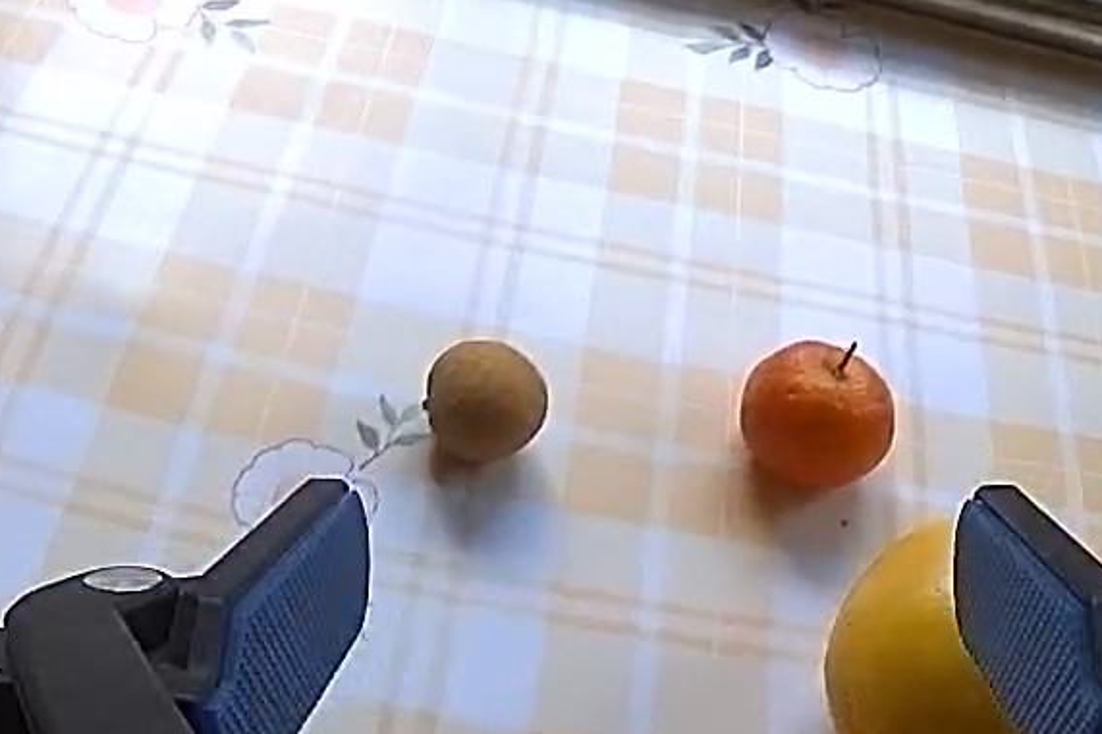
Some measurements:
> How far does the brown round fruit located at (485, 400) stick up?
0.9 inches
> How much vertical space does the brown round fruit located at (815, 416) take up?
1.1 inches
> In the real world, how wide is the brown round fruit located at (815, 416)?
1.3 inches
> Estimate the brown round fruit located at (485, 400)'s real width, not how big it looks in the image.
1.0 inches
